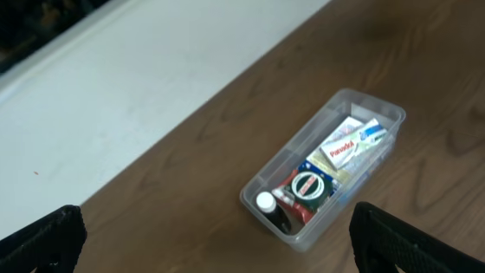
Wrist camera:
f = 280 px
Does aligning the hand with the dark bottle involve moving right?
yes
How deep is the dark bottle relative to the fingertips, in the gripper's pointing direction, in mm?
289
